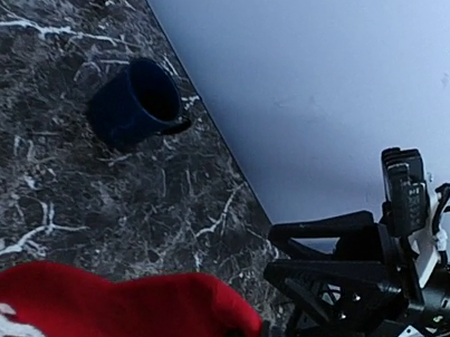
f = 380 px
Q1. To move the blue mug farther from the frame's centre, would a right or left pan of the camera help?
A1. Right

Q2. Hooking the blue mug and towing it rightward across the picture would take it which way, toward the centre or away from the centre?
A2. Toward the centre

